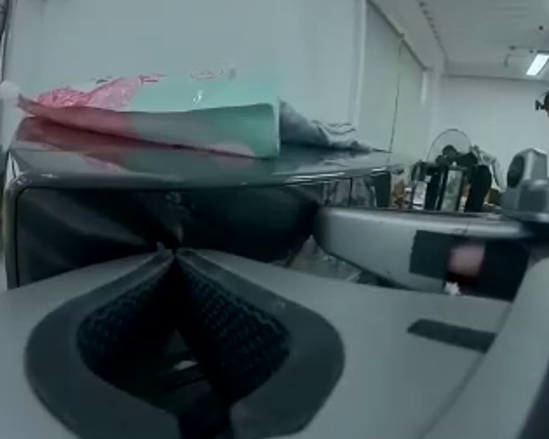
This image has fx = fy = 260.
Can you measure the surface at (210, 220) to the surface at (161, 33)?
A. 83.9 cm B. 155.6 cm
A. 83.9 cm
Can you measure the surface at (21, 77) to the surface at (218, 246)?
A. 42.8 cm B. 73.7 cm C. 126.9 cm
B. 73.7 cm
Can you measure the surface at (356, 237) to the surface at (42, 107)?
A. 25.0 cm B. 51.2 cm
A. 25.0 cm
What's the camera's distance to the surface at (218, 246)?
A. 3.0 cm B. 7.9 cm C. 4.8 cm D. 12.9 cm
D. 12.9 cm
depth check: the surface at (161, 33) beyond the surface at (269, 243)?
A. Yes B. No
A. Yes
